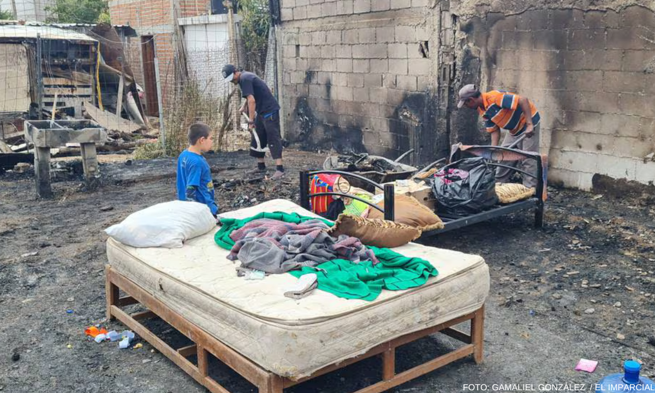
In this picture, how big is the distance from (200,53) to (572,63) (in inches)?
338

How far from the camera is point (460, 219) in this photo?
6.15m

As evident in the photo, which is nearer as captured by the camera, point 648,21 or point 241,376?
point 241,376

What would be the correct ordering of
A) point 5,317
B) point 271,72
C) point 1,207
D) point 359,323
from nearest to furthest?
point 359,323 < point 5,317 < point 1,207 < point 271,72

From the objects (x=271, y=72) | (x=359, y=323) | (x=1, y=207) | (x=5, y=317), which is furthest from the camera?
(x=271, y=72)

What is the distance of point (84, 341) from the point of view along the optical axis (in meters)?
4.55

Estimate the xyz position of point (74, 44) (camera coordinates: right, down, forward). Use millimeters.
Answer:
(-6289, -3779, 15914)

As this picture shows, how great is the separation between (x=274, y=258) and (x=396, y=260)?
75cm

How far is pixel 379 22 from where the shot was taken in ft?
34.9

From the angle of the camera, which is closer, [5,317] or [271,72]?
[5,317]

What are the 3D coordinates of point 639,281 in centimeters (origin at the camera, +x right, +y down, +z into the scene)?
(260, 71, 534)

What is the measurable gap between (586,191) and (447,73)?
267 centimetres

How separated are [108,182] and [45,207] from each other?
4.27 feet

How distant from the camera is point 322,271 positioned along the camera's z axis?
3.84 meters

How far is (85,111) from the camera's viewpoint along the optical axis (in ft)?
51.0

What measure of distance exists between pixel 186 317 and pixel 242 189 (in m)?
5.33

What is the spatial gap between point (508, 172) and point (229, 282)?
472 cm

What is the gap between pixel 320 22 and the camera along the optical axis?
1202 centimetres

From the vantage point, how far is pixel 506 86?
8.92 metres

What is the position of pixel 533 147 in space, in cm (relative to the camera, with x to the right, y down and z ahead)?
(244, -59, 759)

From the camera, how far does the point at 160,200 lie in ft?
28.8

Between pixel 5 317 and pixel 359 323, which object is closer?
pixel 359 323

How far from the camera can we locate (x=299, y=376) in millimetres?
3168
